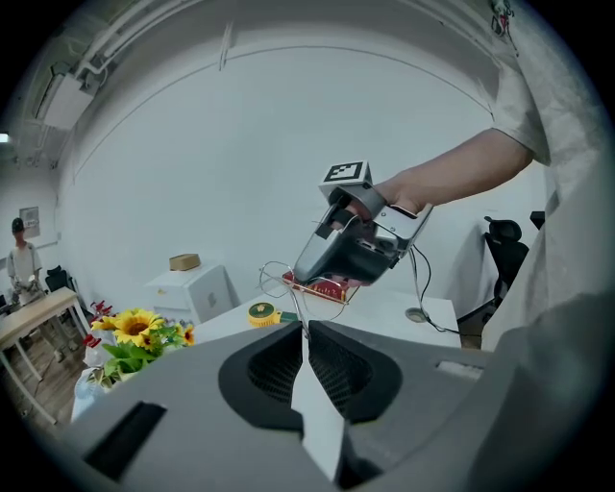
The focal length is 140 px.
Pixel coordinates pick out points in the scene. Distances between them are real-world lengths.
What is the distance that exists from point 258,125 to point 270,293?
83.5 centimetres

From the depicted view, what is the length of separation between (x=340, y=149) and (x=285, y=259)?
0.648 metres

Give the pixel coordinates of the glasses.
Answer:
(277,266)

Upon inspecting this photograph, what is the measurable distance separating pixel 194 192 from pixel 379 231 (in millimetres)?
914

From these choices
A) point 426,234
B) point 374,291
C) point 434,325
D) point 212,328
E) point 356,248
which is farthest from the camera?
point 426,234

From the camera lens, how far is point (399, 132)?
0.639 m

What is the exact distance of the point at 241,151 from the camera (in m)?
0.634

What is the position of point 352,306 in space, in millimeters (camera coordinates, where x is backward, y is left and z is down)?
(-432, -141, 184)

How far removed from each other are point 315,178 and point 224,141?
0.540m

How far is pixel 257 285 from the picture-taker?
775 mm

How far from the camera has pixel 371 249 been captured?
0.182 m

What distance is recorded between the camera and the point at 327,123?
2.050ft

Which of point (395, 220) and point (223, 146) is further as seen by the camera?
point (223, 146)

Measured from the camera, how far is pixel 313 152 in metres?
0.656

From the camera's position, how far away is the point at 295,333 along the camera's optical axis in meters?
0.089

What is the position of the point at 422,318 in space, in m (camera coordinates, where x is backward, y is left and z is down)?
(-0.323, -0.321, 0.198)

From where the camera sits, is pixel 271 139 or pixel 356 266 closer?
pixel 356 266

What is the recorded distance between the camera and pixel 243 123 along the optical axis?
0.602m
